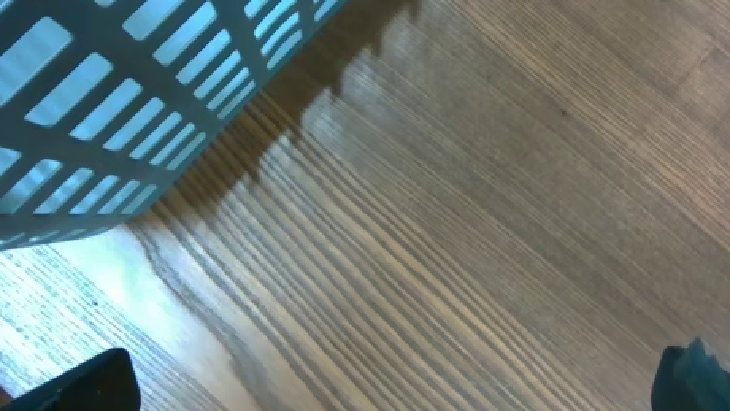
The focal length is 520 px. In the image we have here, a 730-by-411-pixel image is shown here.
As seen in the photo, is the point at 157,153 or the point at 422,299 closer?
the point at 157,153

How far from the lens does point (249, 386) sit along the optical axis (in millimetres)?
300

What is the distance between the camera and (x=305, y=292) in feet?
1.003

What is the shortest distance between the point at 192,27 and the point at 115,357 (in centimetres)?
12.1

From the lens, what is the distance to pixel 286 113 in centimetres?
31.8

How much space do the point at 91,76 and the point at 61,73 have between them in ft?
0.037

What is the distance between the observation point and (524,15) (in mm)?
323

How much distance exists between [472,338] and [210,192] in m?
0.178

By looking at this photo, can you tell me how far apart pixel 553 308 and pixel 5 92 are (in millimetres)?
278

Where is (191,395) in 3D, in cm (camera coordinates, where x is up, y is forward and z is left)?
(-10.8, 30.0, 9.8)

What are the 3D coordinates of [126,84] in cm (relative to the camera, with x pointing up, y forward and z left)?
(3.9, 17.0, 7.7)

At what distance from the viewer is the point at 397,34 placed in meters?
0.323

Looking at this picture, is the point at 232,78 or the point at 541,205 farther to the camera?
the point at 541,205

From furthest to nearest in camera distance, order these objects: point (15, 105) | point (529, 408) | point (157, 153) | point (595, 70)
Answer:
1. point (595, 70)
2. point (529, 408)
3. point (157, 153)
4. point (15, 105)

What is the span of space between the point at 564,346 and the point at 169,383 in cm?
23.0

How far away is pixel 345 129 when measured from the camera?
31.6cm

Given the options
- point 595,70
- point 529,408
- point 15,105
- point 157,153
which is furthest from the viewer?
point 595,70

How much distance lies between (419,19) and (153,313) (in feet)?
0.787

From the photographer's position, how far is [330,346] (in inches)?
11.88

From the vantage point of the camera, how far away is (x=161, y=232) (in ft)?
1.020

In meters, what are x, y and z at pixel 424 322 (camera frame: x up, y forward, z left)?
(-0.069, 0.302, -0.035)

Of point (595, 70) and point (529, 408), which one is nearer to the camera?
point (529, 408)

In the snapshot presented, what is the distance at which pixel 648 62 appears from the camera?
0.318m
